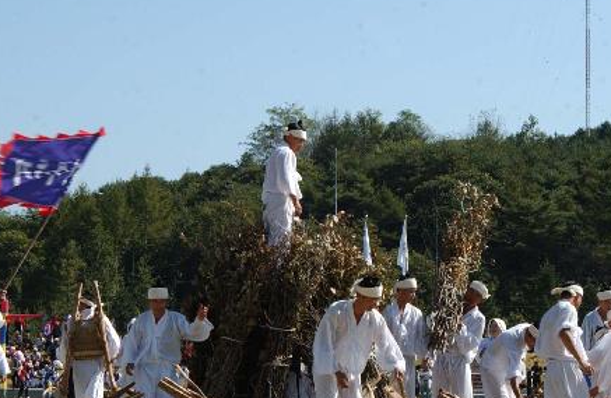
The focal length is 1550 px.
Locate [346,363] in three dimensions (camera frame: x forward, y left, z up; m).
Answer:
(14.56, -0.38, -1.55)

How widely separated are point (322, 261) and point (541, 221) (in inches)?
2266

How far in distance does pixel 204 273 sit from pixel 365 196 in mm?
60437

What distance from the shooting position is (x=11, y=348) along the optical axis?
148 ft

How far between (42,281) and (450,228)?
56.3 metres

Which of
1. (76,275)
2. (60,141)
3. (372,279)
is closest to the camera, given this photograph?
(372,279)

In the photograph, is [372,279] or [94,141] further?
[94,141]

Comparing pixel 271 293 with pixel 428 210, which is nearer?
pixel 271 293

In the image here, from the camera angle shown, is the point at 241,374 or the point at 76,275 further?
the point at 76,275

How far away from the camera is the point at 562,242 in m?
72.5

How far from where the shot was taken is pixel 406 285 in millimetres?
16524

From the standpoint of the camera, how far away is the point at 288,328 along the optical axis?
16480mm

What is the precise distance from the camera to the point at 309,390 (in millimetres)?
16849

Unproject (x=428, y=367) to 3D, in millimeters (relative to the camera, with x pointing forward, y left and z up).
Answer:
(19884, -1581, -2173)

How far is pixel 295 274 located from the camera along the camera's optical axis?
1650 centimetres

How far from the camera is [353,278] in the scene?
55.6ft

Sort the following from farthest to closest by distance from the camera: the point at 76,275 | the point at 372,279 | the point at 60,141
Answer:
1. the point at 76,275
2. the point at 60,141
3. the point at 372,279

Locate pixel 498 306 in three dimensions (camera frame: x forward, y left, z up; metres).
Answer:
(66.58, -8.31, -4.64)

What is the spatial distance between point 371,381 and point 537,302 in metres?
50.5

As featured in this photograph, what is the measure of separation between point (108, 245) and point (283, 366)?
57.9 metres

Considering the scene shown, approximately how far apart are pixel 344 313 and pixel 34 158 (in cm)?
489

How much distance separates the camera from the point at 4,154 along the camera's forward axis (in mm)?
17665

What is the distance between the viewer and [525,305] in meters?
65.9
